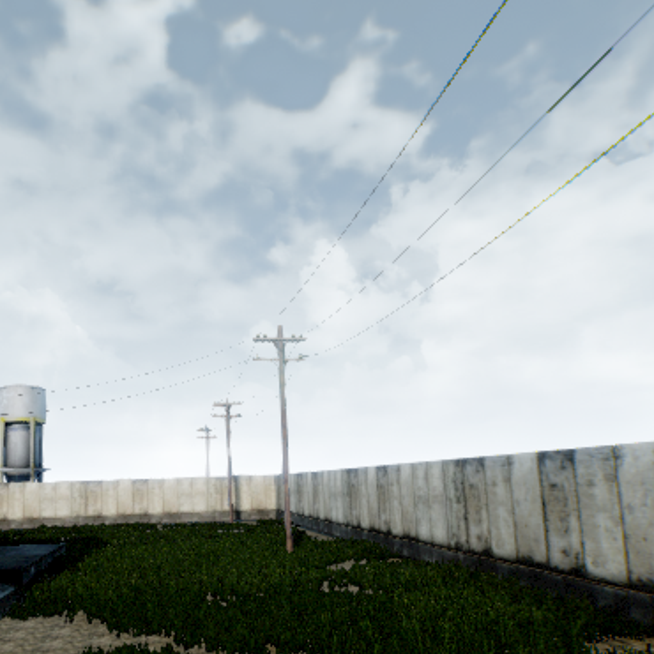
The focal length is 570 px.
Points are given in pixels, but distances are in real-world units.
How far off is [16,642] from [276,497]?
3601 centimetres

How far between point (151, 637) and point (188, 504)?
34.6m

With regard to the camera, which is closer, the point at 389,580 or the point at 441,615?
the point at 441,615

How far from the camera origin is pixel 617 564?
12444 millimetres

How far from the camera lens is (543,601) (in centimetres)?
1320

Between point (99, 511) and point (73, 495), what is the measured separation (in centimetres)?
248

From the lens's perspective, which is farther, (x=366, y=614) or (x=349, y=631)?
(x=366, y=614)

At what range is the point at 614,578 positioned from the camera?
12.5 m

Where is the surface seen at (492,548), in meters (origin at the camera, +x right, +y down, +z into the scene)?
(4.71, 6.50, 16.63)

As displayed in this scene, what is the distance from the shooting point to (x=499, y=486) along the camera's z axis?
1654 cm

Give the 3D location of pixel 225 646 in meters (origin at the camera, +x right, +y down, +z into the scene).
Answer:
(-1.87, 5.94, 9.64)

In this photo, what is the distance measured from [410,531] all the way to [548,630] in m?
10.6

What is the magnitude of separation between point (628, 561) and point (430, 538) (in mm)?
8753

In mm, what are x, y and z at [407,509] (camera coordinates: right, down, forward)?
(3048, 7190, 22028)

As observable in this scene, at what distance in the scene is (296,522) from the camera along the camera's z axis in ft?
127

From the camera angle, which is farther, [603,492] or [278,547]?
[278,547]

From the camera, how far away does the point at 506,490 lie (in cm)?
1622

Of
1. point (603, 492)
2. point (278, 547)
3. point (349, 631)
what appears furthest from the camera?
point (278, 547)

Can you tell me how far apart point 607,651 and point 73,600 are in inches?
478

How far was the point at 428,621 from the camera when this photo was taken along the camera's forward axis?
11.1 meters

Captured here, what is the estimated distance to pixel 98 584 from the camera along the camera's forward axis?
14.3 m

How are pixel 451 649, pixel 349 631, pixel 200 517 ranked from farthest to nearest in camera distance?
pixel 200 517, pixel 349 631, pixel 451 649

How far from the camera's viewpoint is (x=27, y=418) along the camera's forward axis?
47.1 meters
